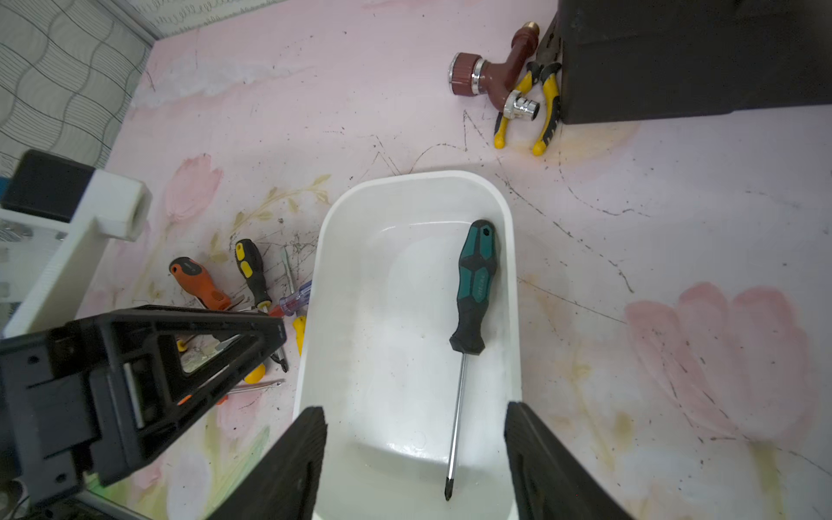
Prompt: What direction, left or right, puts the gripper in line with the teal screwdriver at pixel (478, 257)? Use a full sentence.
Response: The teal screwdriver at pixel (478, 257) is positioned to the gripper's right.

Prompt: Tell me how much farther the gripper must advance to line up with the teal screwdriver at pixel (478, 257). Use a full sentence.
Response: Projected onto the approach axis, the distance from the fingertips to the teal screwdriver at pixel (478, 257) comes to 15.6cm.

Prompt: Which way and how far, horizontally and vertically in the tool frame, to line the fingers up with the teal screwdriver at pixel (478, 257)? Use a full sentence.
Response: To center the teal screwdriver at pixel (478, 257) on the tool axis, the gripper moves 5.4cm to the right and 2.4cm down.

